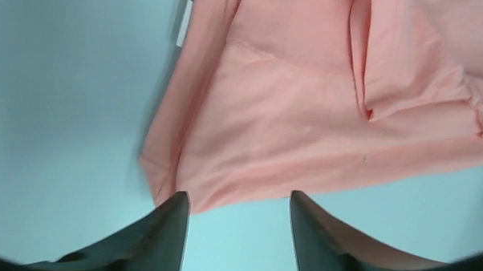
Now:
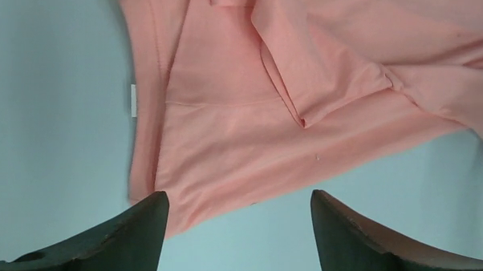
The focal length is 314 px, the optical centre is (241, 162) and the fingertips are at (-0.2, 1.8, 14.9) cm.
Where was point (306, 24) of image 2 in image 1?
out of view
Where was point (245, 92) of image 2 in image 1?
[318, 57]
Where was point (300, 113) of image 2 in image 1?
[368, 102]
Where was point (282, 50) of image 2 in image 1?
[383, 15]
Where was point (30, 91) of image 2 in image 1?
out of view
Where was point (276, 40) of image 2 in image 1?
out of view
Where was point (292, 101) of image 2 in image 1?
[364, 85]
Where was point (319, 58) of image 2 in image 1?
[409, 42]
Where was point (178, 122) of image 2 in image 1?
[235, 70]
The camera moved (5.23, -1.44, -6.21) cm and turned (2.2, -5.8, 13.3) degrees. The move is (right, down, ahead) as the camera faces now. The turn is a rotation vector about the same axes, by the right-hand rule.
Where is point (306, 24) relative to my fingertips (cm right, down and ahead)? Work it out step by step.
Match in image 1: out of view, so can't triangulate
Depth by eye ≈ 26.8 cm
Right of the camera = (x - centre x) · depth / focal length = (306 - 241) · 26.8 / 314 = 5.5 cm
Down from the camera = (y - centre y) · depth / focal length = (24 - 162) · 26.8 / 314 = -11.8 cm
Offset = (right, down, depth) - fingertips = (5.5, -11.8, 26.8) - (-0.2, 1.8, 14.9) = (5.7, -13.6, 11.9) cm
Would closing now pinch that exact spot? no
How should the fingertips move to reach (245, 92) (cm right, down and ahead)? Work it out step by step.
Match in image 1: (318, 57)
Lens distortion: small
With the camera's turn undone = (318, 57) rotated by (-2.2, 5.8, -13.3) degrees = (326, 49)
Parallax in x = 326 - 245 = 81 px
Pixels from centre = 326 - 241 = 85 px
Depth = (focal length · move right - pixels from centre · move ahead) / parallax = (314 · 5.23 - 85 · (-6.21)) / 81 = (1642.22 - (-527.85)) / 81 = 2170.07 / 81 = 26.8 cm
Right of the camera = (x - centre x) · depth / focal length = (245 - 241) · 26.8 / 314 = 0.3 cm
Down from the camera = (y - centre y) · depth / focal length = (92 - 162) · 26.8 / 314 = -6.0 cm
Offset = (right, down, depth) - fingertips = (0.3, -6.0, 26.8) - (-0.2, 1.8, 14.9) = (0.5, -7.8, 11.9) cm
Would closing now pinch that exact spot? no
